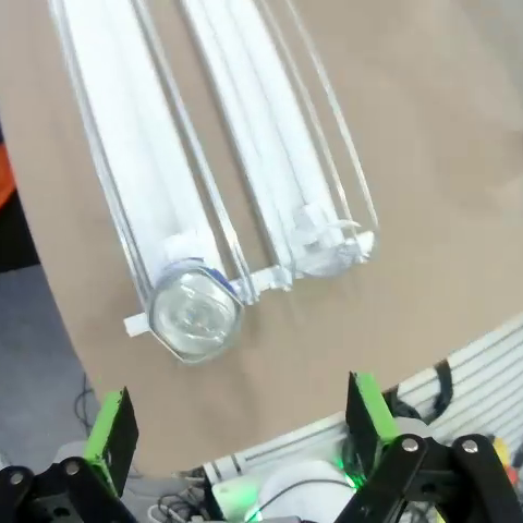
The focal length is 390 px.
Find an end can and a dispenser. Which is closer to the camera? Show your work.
End can: pixel (193, 318), depth ≈ 21.4 cm
Dispenser: pixel (137, 143), depth ≈ 32.8 cm
Depths: 21.4 < 32.8
Closer to the camera: end can
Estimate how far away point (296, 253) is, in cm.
35.2
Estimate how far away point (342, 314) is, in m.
0.375
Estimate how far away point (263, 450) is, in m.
0.526
